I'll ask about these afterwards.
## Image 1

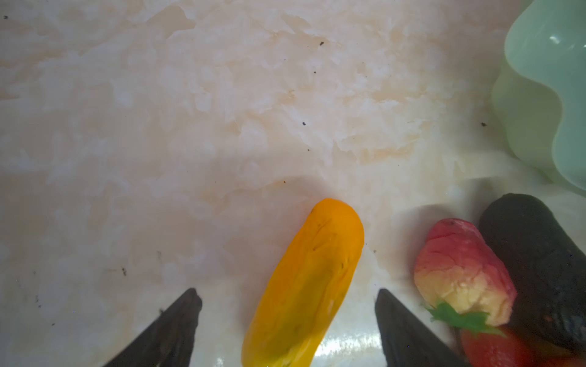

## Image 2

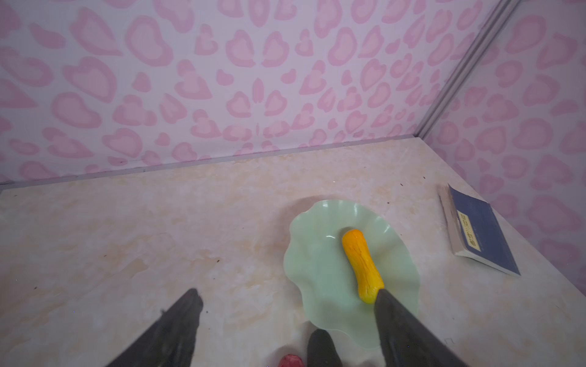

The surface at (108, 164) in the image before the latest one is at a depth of 6 inches.
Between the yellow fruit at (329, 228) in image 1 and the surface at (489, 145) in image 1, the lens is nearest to the yellow fruit at (329, 228) in image 1.
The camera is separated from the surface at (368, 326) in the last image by 12 inches.
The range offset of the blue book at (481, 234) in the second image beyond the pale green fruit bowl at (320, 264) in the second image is 3 inches.
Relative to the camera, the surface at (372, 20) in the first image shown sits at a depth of 8 inches.
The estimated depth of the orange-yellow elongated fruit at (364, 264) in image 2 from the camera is 14 inches.
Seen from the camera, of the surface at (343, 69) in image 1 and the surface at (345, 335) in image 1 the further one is the surface at (343, 69) in image 1.
